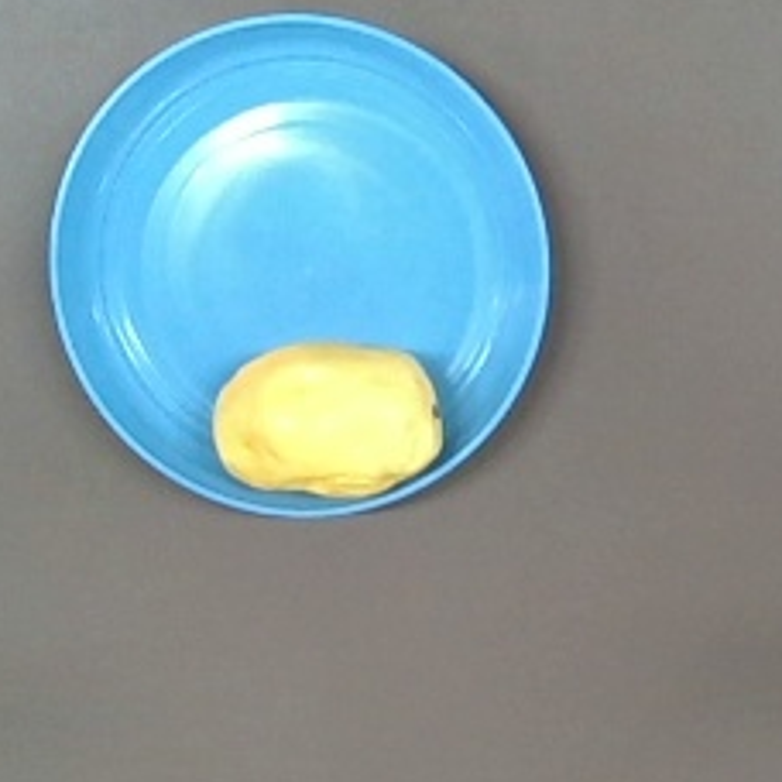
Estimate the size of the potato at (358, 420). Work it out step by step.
Physical size: about 8.9 cm
Opposite edges: (214, 420), (440, 420)
Apparent size = 440 - 214 = 226 px
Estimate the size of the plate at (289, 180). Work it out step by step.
Physical size: about 20.1 cm
Opposite edges: (300, 15), (300, 516)
Apparent size = 516 - 15 = 501 px
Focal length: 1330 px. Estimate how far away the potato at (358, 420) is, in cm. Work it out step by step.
Depth = focal length * physical size / apparent size = 1330 * 8.9 / 226 = 52.4 cm
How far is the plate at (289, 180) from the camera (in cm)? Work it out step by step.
Depth = focal length * physical size / apparent size = 1330 * 20.1 / 501 = 53.4 cm
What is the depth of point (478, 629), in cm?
57.8
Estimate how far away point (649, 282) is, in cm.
55.0
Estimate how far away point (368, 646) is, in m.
0.581
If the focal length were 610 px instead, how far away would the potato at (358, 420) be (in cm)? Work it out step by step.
Depth = focal length * physical size / apparent size = 610 * 8.9 / 226 = 24.0 cm
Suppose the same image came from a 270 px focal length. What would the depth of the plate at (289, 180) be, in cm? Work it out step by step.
Depth = focal length * physical size / apparent size = 270 * 20.1 / 501 = 10.8 cm
